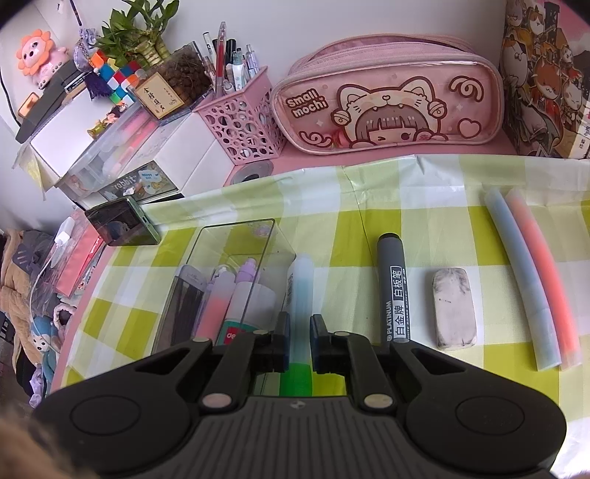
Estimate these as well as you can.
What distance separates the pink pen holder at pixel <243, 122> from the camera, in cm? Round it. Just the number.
28
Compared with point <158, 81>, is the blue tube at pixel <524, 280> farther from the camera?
No.
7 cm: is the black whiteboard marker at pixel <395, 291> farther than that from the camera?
Yes.
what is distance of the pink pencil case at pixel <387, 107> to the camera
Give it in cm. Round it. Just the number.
20
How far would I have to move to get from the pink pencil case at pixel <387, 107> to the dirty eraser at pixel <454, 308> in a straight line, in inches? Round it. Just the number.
7
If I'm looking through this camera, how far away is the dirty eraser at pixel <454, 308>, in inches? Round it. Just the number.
5
